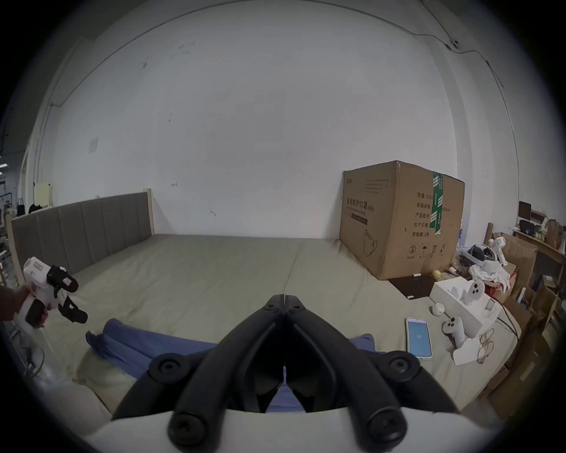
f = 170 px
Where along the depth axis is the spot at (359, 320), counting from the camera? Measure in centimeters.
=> about 40.2 cm
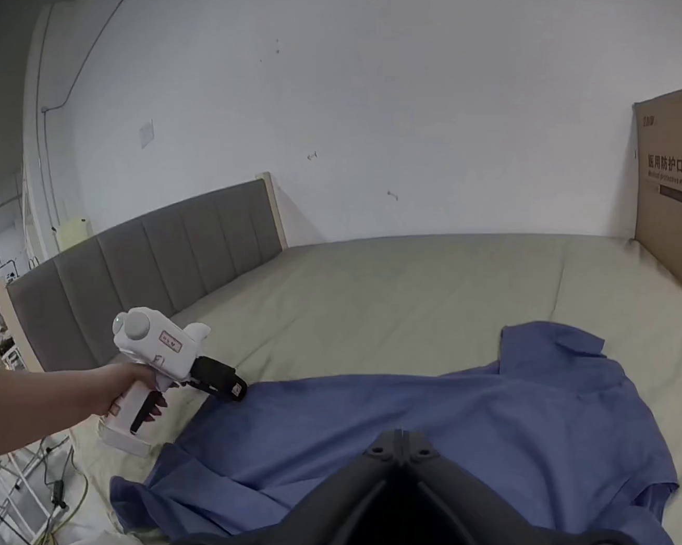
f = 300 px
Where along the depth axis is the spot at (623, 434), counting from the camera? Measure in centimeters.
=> about 18.0 cm
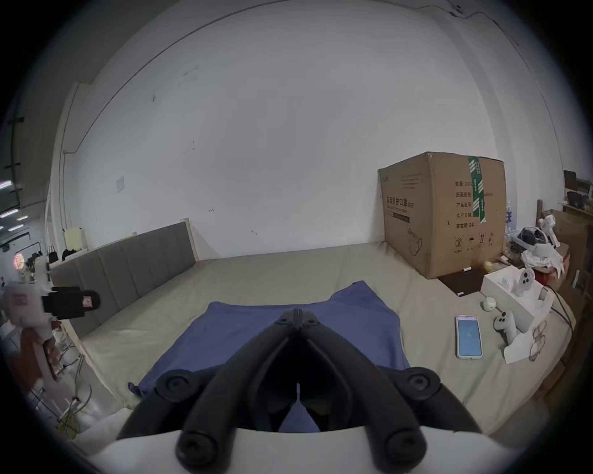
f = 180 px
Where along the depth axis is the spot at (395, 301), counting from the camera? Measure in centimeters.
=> about 50.2 cm
